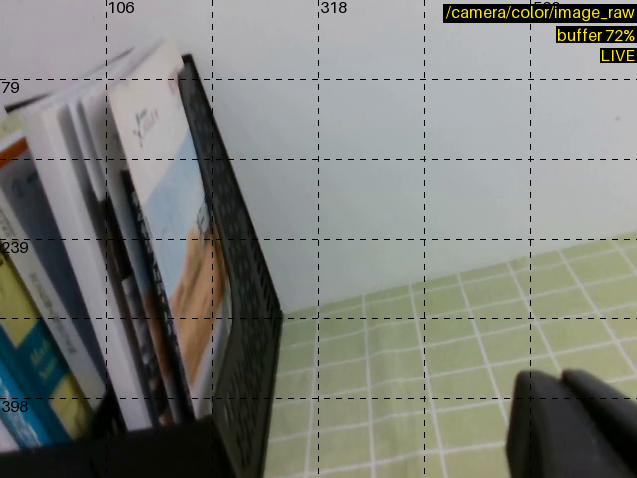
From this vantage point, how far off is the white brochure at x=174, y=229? 36.2 cm
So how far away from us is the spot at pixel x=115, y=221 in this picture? 33.8 cm
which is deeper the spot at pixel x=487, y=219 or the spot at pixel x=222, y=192 the spot at pixel x=487, y=219
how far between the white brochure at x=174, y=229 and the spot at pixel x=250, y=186 18.4 cm
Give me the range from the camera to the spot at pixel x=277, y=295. 59.3 cm
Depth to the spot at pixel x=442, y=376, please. 46.7 cm
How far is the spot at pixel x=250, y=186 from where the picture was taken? 53.8 cm
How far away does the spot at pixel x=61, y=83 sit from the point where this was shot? 49.3 cm
